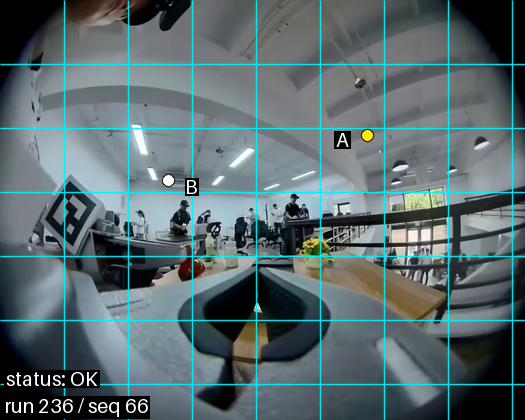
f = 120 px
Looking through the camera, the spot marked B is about 480 cm away.
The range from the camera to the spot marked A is 290 cm.
